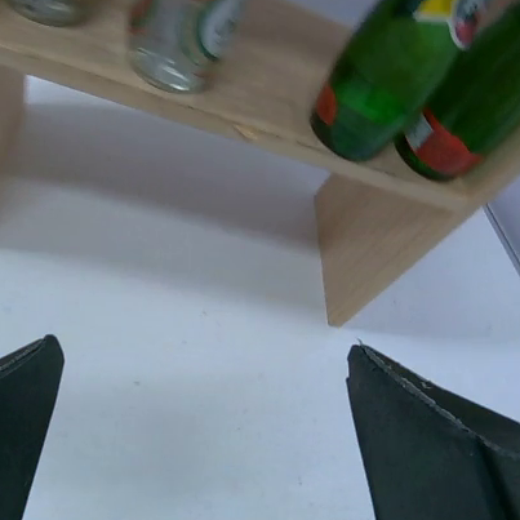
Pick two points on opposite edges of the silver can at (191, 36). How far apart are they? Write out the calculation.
Real span ≈ 6.4 cm
Endpoints: (129, 36), (232, 36)
Apparent span = 232 - 129 = 103 px
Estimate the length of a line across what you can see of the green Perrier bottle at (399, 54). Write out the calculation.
Real span ≈ 6.1 cm
Endpoints: (360, 26), (439, 83)
Apparent span = sqrt((439 - 360)^2 + (83 - 26)^2) = 97 px
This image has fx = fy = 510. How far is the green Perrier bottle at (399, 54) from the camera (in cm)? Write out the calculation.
Depth = focal length * real span / apparent span = 510 * 6.1 / 97 = 32.1 cm
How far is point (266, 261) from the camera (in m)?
0.58
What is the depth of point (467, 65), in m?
0.33
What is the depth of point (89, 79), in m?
0.32
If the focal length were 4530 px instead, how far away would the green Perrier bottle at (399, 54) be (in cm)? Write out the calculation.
Depth = focal length * real span / apparent span = 4530 * 6.1 / 97 = 284.9 cm
